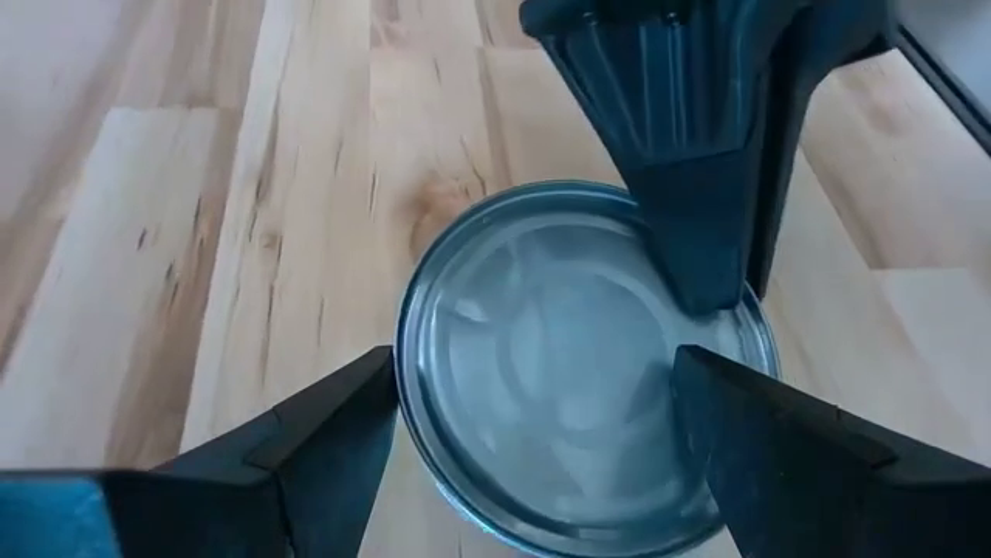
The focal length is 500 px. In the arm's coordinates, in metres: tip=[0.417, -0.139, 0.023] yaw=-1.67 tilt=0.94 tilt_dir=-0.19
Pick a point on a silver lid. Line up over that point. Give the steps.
Silver lid: pixel (573, 372)
Where the gripper would land: (545, 371)
Error right in the image: about 0.005 m
Error up in the image: about -0.001 m
Image right, in the arm's axes = (cos(yaw), sin(yaw)) = (cos(-1.67), sin(-1.67)) = (-0.099, -0.995)
Image up, in the arm's axes = (-sin(yaw), cos(yaw)) = (0.995, -0.099)
Move = error right * image right + error up * image up = 0.005 * (-0.099, -0.995) + (-0.001) * (0.995, -0.099) = (-0.001, -0.005) m
Target = tip + move = (0.417, -0.139) + (-0.001, -0.005) = (0.416, -0.144) m
Length of the move = sqrt((-0.001)^2 + (-0.005)^2) = 0.005 m
Lined up to begin with (within 0.02 m)? 0.005 < 0.02, so yes
